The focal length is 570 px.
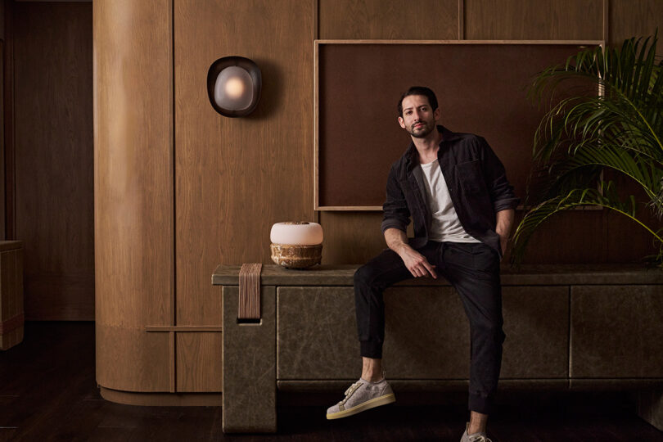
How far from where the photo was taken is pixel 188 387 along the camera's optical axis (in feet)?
9.23

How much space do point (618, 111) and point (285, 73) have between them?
1.53 metres

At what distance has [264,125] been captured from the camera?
2.82 metres

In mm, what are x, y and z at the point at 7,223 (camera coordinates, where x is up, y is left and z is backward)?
(-23, 2574, -4496)

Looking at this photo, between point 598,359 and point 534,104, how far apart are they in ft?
4.07

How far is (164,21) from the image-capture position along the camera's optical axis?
277 cm

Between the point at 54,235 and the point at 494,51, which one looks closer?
the point at 494,51

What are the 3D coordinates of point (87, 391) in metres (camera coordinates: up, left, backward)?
(-0.88, 1.26, -2.93)

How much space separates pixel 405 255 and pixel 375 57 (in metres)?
1.06

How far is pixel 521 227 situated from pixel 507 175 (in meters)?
0.42

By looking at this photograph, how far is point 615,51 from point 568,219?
828mm

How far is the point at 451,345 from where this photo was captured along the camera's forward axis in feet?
7.99

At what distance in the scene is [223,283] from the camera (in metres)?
2.40

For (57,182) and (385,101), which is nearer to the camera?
(385,101)

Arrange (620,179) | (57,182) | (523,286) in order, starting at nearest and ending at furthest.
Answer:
(523,286)
(620,179)
(57,182)

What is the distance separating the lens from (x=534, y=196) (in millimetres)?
2793

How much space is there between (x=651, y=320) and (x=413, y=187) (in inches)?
45.9

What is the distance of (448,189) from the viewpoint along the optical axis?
2416 mm

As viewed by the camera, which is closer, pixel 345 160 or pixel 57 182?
pixel 345 160

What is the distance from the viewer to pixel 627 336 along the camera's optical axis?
2.43 m

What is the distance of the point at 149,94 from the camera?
2.78m

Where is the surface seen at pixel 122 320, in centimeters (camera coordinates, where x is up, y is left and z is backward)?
(-50, 106, -286)

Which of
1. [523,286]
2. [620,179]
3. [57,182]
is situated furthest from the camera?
[57,182]
